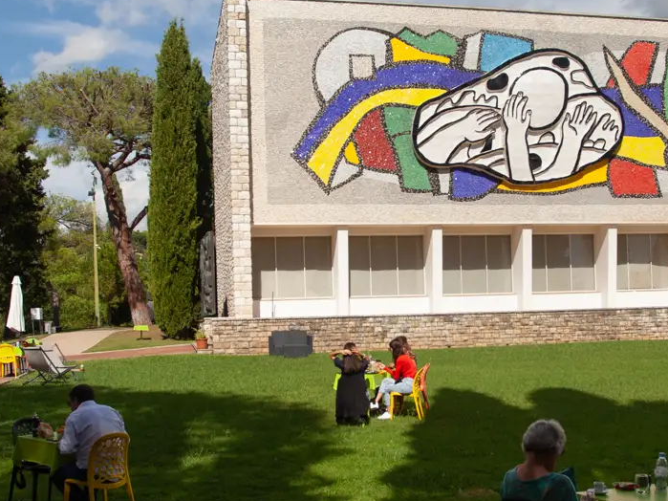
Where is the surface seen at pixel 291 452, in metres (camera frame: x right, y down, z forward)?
(-0.46, 2.26, 11.32)

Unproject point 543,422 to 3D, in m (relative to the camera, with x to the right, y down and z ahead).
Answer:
(1.16, 0.94, 5.46)

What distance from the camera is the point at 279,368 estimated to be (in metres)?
21.4

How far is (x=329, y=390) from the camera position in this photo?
16.8 meters

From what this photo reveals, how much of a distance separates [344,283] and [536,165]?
21.4ft

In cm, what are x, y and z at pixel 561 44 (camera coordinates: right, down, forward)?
(669, -606, 2862)

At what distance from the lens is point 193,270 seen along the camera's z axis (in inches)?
1393

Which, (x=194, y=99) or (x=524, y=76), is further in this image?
(x=194, y=99)

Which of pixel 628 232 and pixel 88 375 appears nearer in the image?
pixel 88 375

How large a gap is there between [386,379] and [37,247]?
36.4m

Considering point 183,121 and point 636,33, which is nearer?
point 636,33

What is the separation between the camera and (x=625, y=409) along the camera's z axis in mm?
13404

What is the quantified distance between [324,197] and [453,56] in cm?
550

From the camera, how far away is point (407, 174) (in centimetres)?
2778

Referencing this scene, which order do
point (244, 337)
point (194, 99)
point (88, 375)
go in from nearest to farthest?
point (88, 375)
point (244, 337)
point (194, 99)

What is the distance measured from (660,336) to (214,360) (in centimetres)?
1293

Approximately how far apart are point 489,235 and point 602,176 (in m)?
3.84

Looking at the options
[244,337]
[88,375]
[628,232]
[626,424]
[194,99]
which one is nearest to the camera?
[626,424]

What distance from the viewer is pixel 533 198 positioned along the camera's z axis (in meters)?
28.6

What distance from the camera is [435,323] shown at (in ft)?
88.0

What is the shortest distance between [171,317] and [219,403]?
2008 cm

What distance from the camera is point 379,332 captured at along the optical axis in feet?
86.8

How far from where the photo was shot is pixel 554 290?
30.6m
